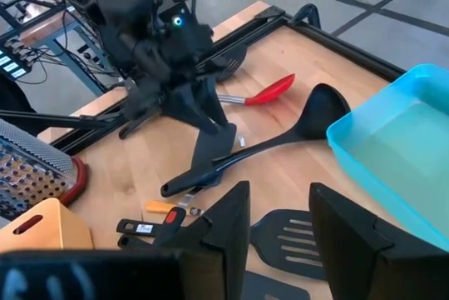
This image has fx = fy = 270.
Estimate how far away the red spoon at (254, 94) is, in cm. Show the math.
Real size ≈ 13.9 cm
Endpoints: (227, 103), (292, 84)
Size in pixels = √((292 − 227)² + (103 − 84)²) = 68 px
Depth = focal length × real size / size in pixels = 270 × 13.9 / 68 = 55.2 cm
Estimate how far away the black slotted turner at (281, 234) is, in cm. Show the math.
Real size ≈ 7.6 cm
Endpoints: (276, 210), (290, 272)
Size in pixels = √((290 − 276)² + (272 − 210)²) = 64 px
Depth = focal length × real size / size in pixels = 270 × 7.6 / 64 = 32.1 cm
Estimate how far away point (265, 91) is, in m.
0.528
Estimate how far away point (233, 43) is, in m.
0.677
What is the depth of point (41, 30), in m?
1.461
